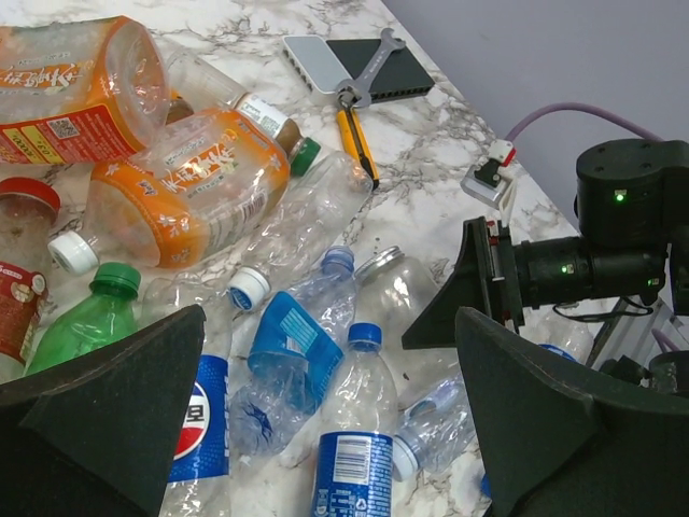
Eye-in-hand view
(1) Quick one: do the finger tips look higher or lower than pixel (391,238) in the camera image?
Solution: The finger tips are lower in the camera image.
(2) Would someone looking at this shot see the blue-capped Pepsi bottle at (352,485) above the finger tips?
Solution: No.
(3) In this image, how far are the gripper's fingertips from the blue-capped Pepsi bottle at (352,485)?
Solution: Around 7.6 inches, I'd say.
